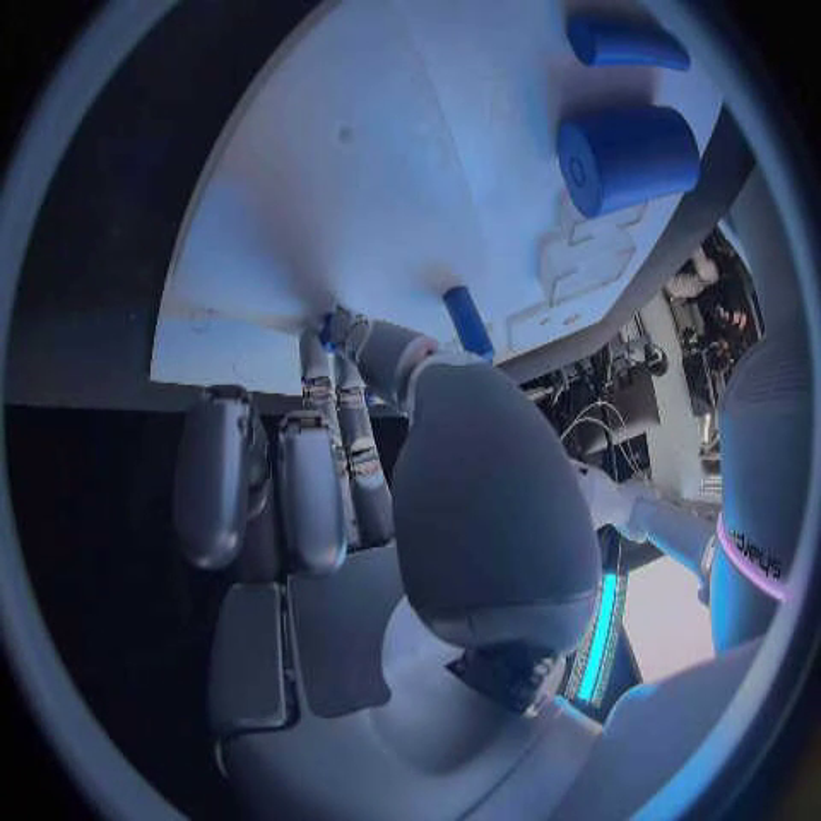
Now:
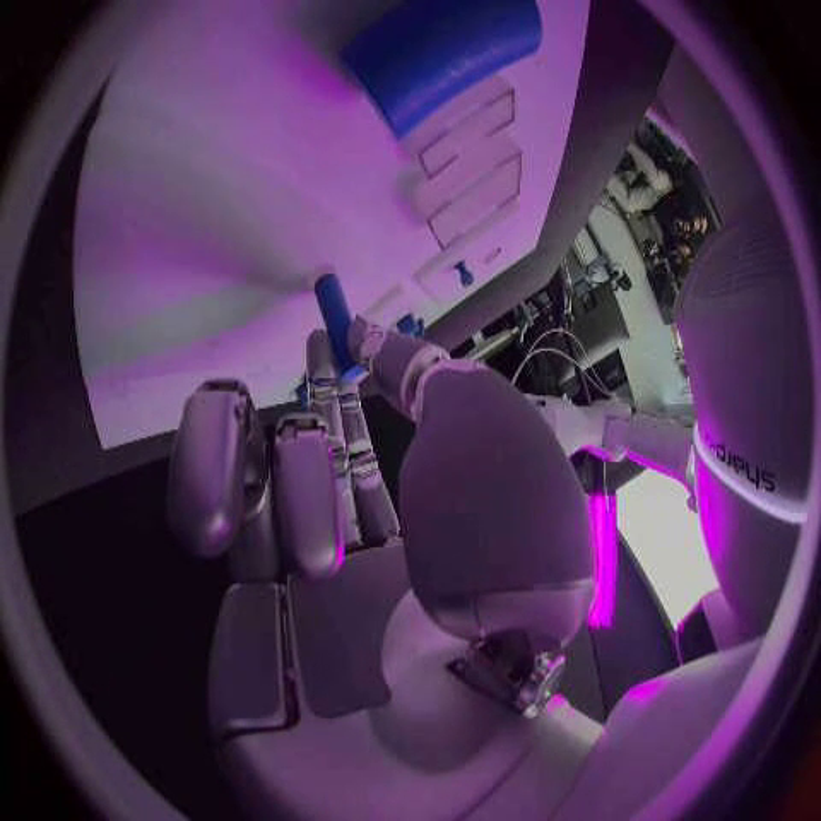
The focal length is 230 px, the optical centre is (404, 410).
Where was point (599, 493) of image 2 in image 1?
[611, 570]
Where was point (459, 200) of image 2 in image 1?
[579, 271]
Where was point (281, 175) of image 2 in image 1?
[470, 186]
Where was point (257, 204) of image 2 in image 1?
[438, 200]
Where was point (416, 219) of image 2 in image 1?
[536, 273]
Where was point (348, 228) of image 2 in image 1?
[487, 259]
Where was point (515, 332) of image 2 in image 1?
[549, 392]
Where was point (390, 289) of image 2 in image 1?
[485, 325]
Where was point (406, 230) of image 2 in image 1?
[524, 278]
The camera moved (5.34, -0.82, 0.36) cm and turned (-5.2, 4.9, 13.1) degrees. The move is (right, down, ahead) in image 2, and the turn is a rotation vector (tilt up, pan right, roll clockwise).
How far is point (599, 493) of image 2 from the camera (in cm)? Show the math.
Match in image 1: (611, 570)
Lens distortion: too large to triangulate
Estimated depth ≈ 61.9 cm
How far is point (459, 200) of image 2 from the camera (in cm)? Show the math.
Match in image 1: (579, 271)
Lens distortion: too large to triangulate
Estimated depth ≈ 11.3 cm
